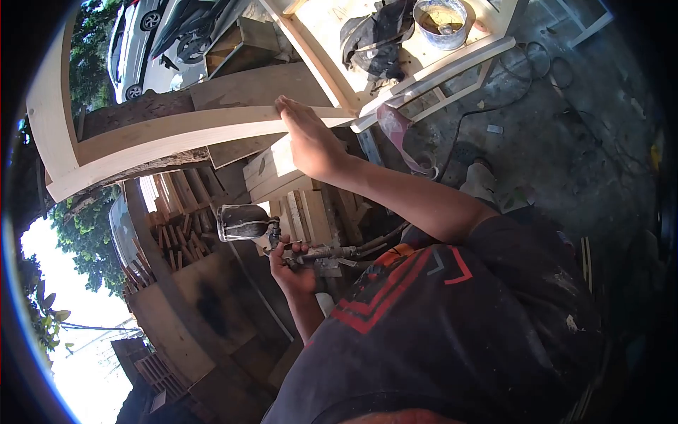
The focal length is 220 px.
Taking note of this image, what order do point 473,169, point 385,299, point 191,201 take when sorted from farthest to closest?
point 191,201 → point 473,169 → point 385,299

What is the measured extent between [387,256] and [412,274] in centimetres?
13.4

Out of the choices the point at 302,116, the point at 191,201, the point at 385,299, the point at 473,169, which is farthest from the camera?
the point at 191,201

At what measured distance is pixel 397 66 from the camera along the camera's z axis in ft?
1.586

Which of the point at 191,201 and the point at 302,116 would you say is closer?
the point at 302,116

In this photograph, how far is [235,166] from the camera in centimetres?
139.0

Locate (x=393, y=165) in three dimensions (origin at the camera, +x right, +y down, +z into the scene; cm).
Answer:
(34.9, -30.5, 142.3)

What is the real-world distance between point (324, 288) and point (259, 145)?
2.823 ft

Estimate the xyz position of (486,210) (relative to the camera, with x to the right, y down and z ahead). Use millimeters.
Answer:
(220, -1, 276)

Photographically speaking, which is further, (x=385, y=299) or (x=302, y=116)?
(x=302, y=116)

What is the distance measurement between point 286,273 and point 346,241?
1.104 meters

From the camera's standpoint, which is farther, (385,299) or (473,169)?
(473,169)

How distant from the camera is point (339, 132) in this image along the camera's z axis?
1419 mm

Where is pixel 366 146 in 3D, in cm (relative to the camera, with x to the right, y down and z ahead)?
(16.2, -41.7, 136.3)

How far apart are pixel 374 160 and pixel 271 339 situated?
1403 millimetres

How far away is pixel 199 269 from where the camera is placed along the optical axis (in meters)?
1.052

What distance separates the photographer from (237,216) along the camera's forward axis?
40.4cm

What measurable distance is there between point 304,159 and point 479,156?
45.59 inches

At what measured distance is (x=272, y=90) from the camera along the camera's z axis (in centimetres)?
117.1

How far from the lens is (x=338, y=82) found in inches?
23.42

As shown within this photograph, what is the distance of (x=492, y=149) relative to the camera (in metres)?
1.020

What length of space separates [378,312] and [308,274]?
0.253 m

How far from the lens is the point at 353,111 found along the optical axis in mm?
553
